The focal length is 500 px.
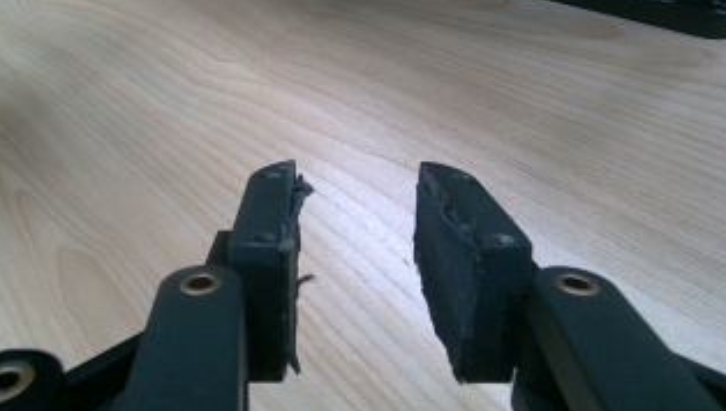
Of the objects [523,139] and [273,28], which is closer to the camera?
[523,139]

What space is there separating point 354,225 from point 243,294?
0.126 meters

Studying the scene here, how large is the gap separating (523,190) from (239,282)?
0.461 ft

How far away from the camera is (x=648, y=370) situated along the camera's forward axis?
0.194 feet

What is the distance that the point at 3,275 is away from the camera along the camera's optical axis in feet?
0.775

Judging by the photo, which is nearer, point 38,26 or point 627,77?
point 627,77

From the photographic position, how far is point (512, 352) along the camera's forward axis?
80 millimetres

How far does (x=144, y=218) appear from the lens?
23.0 cm

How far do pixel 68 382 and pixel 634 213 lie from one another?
171 mm

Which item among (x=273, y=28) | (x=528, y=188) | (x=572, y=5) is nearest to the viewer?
(x=528, y=188)

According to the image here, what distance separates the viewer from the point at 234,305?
6.6 cm

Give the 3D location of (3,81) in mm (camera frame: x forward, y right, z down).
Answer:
(323, -250, -86)

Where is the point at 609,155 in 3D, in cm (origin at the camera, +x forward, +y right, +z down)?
(18.6, 8.7, -1.8)

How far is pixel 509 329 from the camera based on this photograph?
0.079 meters

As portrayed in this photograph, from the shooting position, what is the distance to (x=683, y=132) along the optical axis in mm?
183

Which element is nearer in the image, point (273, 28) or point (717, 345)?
point (717, 345)

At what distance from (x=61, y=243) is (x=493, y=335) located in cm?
23.0

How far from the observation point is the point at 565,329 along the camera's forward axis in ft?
0.216

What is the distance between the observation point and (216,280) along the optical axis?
0.070 m

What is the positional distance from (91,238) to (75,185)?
0.131 ft

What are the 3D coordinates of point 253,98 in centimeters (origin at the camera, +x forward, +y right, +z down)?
(24.8, -5.6, -5.4)

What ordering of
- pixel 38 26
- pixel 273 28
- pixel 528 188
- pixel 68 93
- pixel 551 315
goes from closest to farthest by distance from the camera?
pixel 551 315
pixel 528 188
pixel 273 28
pixel 68 93
pixel 38 26

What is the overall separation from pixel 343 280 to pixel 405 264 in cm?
2.4
